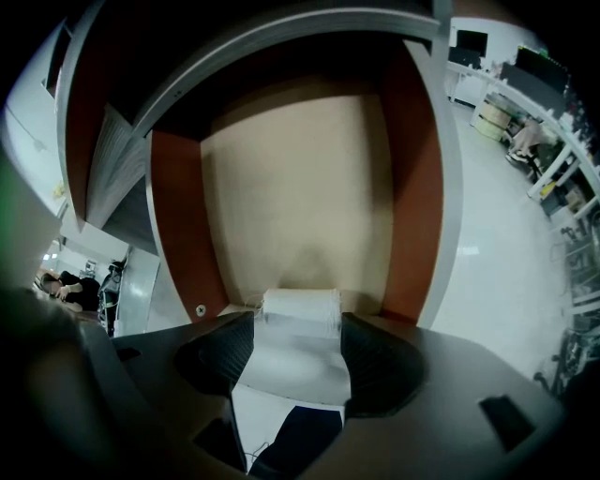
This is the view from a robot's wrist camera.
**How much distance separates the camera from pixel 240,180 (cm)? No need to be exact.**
11 cm.

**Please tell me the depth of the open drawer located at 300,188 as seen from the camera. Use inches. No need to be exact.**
4 in.

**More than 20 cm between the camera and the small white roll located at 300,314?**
No.

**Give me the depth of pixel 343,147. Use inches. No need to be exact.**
3 in.

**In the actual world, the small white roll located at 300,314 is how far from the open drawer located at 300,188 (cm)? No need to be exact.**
9 cm.

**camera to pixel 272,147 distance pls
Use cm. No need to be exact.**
9 cm.

